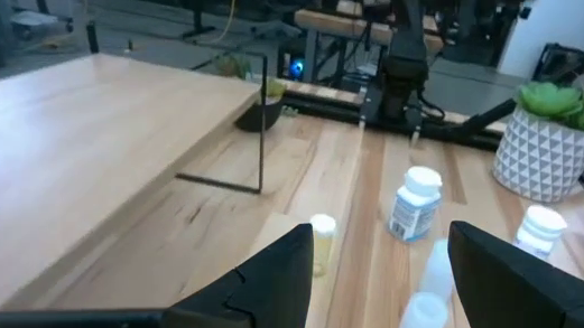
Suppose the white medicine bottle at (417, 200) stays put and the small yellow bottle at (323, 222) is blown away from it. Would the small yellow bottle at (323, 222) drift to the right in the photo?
no

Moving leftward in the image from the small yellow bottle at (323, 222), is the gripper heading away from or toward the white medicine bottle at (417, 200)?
away from

